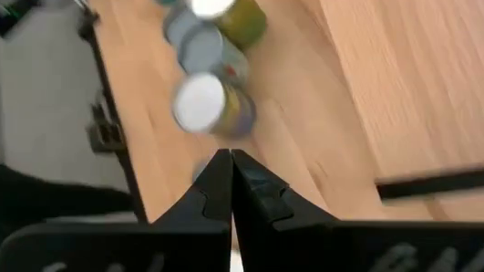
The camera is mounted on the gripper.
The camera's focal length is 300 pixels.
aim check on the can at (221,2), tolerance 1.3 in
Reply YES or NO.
NO.
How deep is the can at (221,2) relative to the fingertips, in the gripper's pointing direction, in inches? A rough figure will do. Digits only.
10
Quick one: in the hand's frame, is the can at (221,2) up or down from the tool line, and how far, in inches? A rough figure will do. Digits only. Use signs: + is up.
2
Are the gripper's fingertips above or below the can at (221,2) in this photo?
Below.
